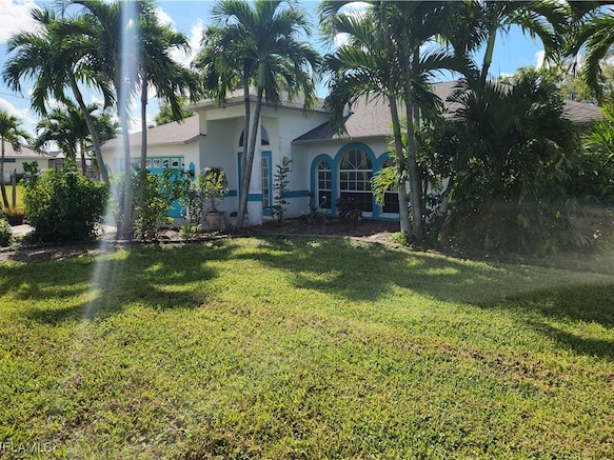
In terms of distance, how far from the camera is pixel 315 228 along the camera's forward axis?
13.8m

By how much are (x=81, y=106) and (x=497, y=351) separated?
495 inches

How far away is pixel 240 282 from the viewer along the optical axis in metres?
7.12

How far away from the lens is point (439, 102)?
10.3 meters

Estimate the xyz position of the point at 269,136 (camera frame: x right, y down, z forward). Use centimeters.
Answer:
(-136, -337, 1646)

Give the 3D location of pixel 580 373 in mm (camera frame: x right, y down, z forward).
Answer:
(2376, 1242, 3928)

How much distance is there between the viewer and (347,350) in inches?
174

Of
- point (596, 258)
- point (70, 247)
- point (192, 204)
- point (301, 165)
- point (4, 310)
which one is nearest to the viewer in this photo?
point (4, 310)

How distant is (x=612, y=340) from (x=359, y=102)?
15069 mm

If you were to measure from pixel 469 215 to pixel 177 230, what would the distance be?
351 inches

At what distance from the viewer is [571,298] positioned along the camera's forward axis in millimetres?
6014

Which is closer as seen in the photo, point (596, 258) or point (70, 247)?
point (596, 258)

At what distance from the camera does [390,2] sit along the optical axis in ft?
29.7

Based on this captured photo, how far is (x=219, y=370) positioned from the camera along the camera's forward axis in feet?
13.3

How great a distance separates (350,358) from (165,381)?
1.63 m

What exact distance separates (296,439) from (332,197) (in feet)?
44.2

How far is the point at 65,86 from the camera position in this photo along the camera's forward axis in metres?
12.6

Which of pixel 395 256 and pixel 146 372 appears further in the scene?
pixel 395 256

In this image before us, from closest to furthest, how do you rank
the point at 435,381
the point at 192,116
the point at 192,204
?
the point at 435,381
the point at 192,204
the point at 192,116

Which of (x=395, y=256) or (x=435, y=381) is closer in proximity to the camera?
(x=435, y=381)

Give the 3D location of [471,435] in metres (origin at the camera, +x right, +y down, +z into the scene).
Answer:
(1.12, 1.40, 3.09)

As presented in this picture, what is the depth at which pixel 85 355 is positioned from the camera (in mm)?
4421

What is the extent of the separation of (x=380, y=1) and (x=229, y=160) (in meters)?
9.79
